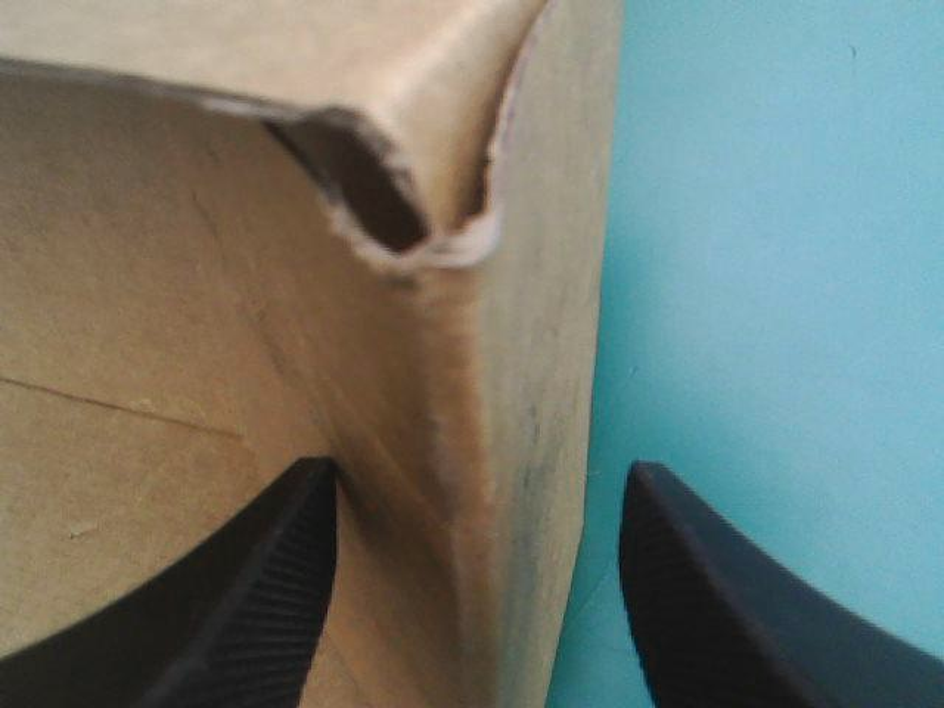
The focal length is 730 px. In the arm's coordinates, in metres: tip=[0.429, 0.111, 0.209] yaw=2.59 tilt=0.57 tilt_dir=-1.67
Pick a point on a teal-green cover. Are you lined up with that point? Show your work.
Teal-green cover: pixel (772, 360)
Spot straight below the gripper: (571, 471)
Gap right in the image ≈ 0.062 m
Gap up in the image ≈ 0.036 m
Image right, in the arm's axes = (cos(yaw), sin(yaw)) = (cos(2.59), sin(2.59)) = (-0.852, 0.524)
Image up, in the arm's axes = (-sin(yaw), cos(yaw)) = (-0.524, -0.852)
Move = gap right · image right + gap up · image up = 0.062 · (-0.852, 0.524) + 0.036 · (-0.524, -0.852) = (-0.072, 0.002) m
Target = tip + move = (0.429, 0.111) + (-0.072, 0.002) = (0.357, 0.113) m
Length of the move = √((-0.072)² + 0.002²) = 0.072 m
Lined up (within 0.02 m)? 0.072 ≥ 0.02, so no
